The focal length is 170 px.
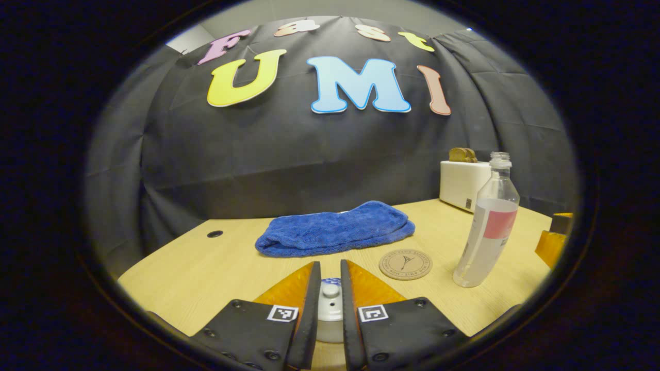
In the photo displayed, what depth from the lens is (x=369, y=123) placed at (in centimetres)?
54.3

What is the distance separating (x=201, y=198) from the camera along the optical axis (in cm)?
53.9

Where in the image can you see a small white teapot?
[330,319]

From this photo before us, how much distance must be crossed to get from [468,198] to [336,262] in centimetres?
42.9

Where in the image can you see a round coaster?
[406,265]

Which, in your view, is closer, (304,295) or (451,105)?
(304,295)

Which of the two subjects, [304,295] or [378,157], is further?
[378,157]

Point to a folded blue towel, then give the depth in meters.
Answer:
[335,230], 0.373 meters

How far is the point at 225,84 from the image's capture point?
453mm

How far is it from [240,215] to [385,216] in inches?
20.96

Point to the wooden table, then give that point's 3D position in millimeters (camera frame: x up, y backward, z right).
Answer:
(207, 273), at (-197, -227, -255)

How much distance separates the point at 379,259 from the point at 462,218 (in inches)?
11.87

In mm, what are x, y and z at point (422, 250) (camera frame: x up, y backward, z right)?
(-137, -269, 182)

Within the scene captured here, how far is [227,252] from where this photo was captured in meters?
0.33

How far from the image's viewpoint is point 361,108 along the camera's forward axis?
52.9cm

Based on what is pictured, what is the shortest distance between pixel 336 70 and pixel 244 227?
2.508 feet

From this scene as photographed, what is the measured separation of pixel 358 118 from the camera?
0.54m

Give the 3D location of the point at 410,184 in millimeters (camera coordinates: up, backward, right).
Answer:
(23, -582, 306)

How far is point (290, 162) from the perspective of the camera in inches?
21.61

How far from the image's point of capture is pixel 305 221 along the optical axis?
43.5 cm

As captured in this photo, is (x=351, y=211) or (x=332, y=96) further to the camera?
(x=332, y=96)
